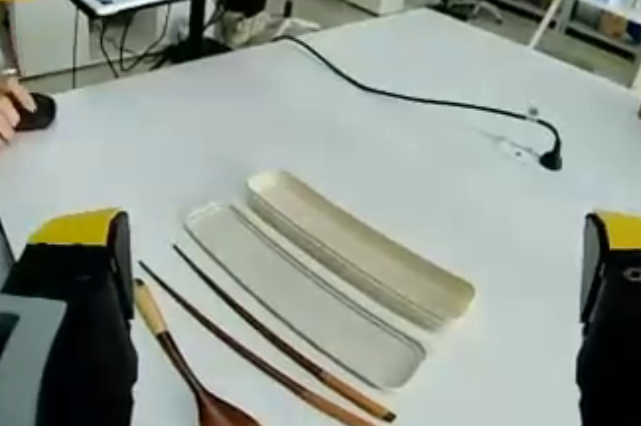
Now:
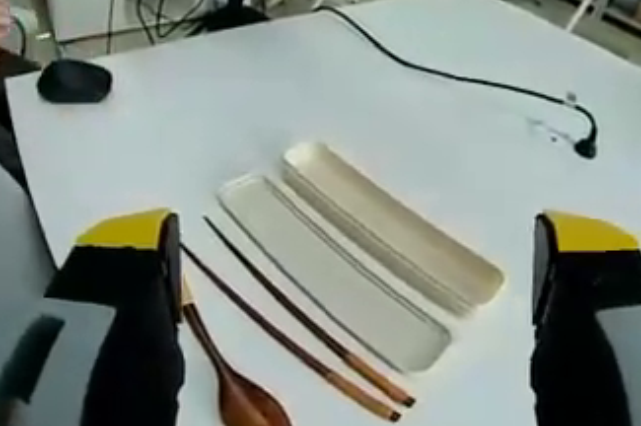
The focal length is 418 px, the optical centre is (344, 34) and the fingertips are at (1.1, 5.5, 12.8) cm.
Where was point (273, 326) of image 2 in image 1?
[246, 349]
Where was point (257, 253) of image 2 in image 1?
[227, 279]
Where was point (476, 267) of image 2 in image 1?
[446, 282]
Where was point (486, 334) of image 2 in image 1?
[459, 347]
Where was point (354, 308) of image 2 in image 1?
[326, 328]
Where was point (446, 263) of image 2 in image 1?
[416, 280]
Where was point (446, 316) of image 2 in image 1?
[419, 332]
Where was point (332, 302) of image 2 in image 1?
[304, 324]
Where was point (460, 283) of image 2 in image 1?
[431, 299]
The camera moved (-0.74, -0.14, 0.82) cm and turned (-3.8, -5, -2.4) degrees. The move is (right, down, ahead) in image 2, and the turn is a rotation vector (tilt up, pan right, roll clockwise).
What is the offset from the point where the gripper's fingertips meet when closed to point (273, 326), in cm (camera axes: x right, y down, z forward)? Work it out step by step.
In image 1: (246, 349)
Lens distortion: too large to triangulate
Depth by eye ≈ 24.7 cm
Right of the camera ≈ -5.3 cm
Down from the camera ≈ 21.4 cm
Offset = (right, down, depth) − fingertips = (-5.3, 21.4, 24.7) − (1.1, 5.5, 12.8) = (-6.4, 15.9, 11.9) cm
Between the fingers? no
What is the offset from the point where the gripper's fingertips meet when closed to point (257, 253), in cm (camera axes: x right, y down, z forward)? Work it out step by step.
In image 1: (227, 279)
Lens distortion: too large to triangulate
Depth by eye ≈ 30.7 cm
Right of the camera ≈ -7.3 cm
Down from the camera ≈ 18.2 cm
Offset = (right, down, depth) − fingertips = (-7.3, 18.2, 30.7) − (1.1, 5.5, 12.8) = (-8.4, 12.7, 17.9) cm
Between the fingers? no
